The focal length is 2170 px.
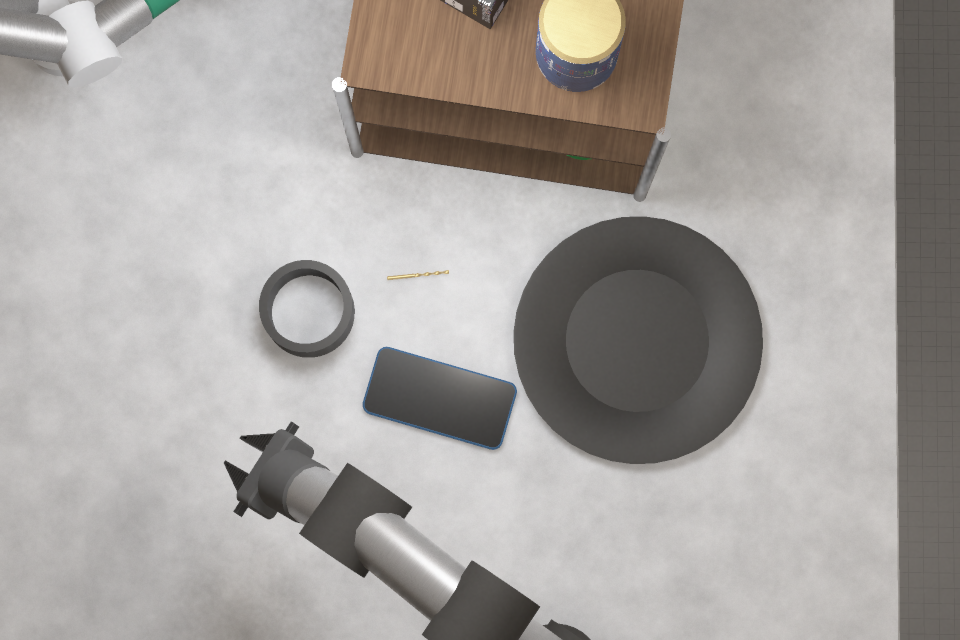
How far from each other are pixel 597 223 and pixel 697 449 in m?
0.251

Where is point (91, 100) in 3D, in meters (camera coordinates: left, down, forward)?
(0.401, -0.227, 2.238)

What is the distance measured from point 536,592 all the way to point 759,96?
1.835 ft

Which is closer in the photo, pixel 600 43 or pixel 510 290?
pixel 600 43

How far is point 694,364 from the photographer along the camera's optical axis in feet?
7.214

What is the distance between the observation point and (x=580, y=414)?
2185 millimetres

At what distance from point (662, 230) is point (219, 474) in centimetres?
51.3

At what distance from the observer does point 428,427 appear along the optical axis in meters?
2.186

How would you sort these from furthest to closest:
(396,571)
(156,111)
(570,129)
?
(156,111), (570,129), (396,571)

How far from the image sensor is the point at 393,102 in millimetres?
2086

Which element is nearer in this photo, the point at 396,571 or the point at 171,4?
the point at 396,571

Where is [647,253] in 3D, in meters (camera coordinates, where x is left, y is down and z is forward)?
(-0.171, -0.068, 2.208)

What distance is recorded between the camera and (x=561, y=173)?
2223 mm

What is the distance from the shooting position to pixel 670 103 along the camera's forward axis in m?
2.238

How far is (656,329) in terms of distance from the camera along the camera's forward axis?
220.3 cm

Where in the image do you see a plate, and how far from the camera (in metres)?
(638, 340), 2.202 metres

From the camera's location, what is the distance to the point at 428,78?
1943 mm

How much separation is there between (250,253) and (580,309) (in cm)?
34.2
